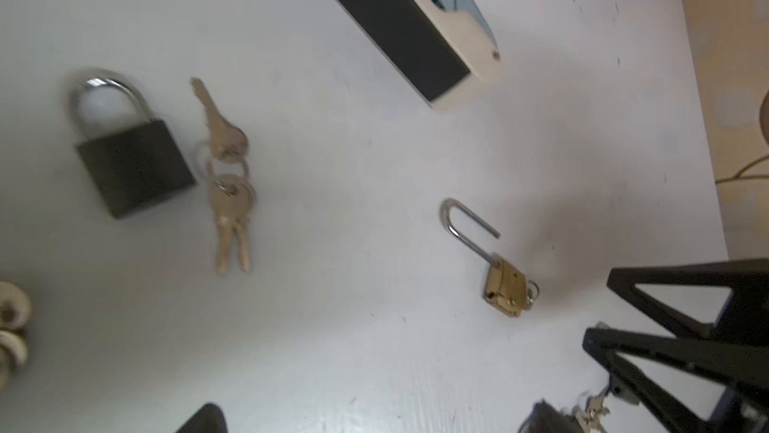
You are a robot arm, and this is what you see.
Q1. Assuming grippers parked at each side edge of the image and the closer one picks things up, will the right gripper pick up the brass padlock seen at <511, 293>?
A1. yes

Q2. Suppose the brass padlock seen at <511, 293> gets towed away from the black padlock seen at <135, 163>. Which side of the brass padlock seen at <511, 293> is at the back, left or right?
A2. left

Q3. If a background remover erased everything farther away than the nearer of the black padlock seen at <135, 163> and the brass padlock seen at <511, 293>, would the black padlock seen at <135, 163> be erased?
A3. no

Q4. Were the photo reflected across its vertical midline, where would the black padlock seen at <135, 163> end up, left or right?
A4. right

